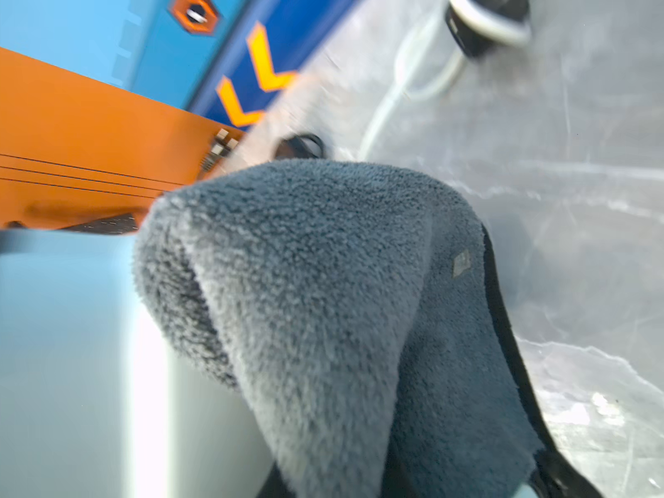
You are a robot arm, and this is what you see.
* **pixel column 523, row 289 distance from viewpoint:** 176 millimetres
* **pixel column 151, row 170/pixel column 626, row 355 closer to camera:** Pixel column 626, row 355
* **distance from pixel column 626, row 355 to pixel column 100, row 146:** 613 millimetres
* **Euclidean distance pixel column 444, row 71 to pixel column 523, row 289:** 161 millimetres
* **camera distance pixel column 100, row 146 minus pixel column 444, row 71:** 216 millimetres
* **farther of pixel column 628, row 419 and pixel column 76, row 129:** Pixel column 76, row 129
